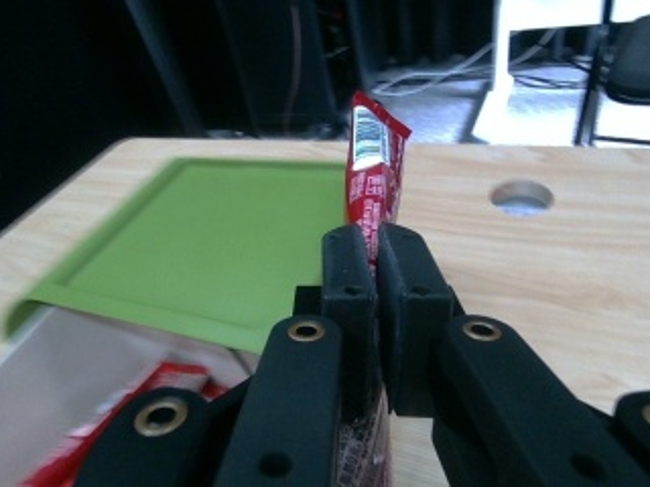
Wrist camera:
Let me check the distance from the single red sachet located at [376, 167] to point [202, 151]. Answer in a sentence. Answer: As the crow flies, the single red sachet located at [376, 167] to point [202, 151] is 488 mm.
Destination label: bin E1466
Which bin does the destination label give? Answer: E1466
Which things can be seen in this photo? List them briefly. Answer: Black gripper, red packets, green lid or mat, pale box, wooden table, cables, part of a chair
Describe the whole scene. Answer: A black gripper holds a red packet with a barcode upright above a light wooden table. A flat green lid or mat lies behind a pale open box that has more red packaging inside. In the background are dark curtains or panels, cables on the floor and part of a dark chair.
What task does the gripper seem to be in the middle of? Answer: Picking up and moving a packet
